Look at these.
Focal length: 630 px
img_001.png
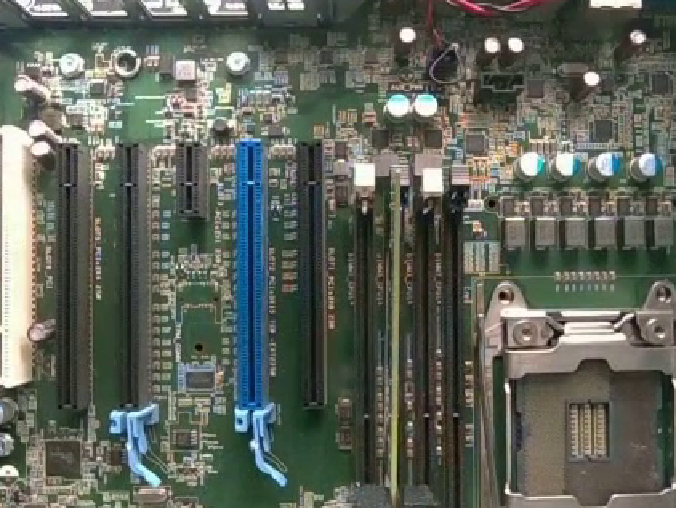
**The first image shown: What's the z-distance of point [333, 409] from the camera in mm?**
219 mm

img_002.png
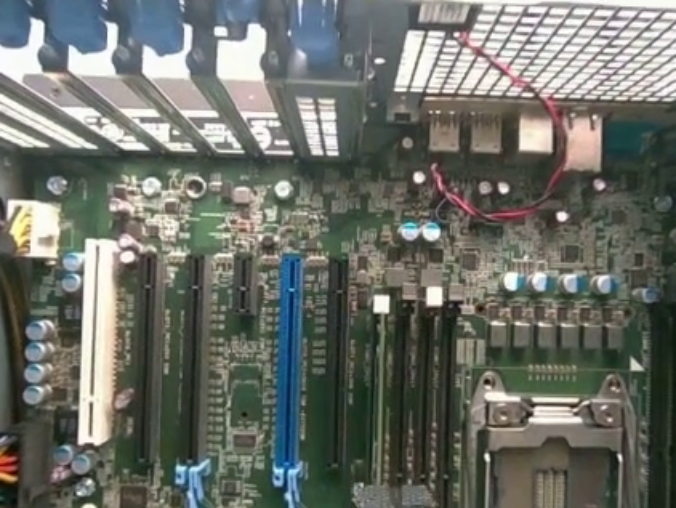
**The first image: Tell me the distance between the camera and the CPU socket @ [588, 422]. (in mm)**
215 mm

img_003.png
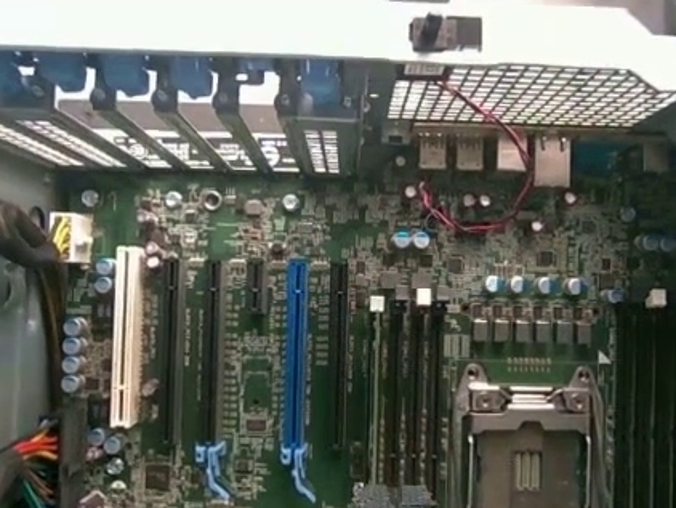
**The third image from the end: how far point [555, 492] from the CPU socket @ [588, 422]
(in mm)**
27 mm

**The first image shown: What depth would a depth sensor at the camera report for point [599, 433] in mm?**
216 mm

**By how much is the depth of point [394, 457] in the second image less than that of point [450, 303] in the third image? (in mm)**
41 mm

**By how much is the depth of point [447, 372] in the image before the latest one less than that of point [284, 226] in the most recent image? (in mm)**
46 mm

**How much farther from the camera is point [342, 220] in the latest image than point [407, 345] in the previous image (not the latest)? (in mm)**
43 mm

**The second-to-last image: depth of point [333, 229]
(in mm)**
282 mm

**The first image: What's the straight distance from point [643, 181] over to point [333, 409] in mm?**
136 mm

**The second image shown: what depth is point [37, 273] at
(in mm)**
282 mm

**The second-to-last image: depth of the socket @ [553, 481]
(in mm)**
272 mm

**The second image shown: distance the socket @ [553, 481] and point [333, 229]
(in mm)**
148 mm

